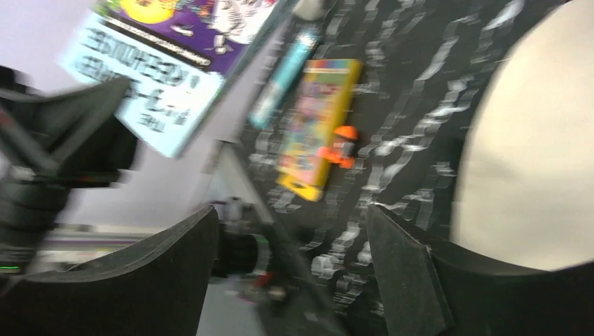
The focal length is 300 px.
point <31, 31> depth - 45.4 cm
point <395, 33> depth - 35.8 cm
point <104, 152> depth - 24.3 cm
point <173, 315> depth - 9.3 cm
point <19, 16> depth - 43.9 cm
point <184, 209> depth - 77.1 cm
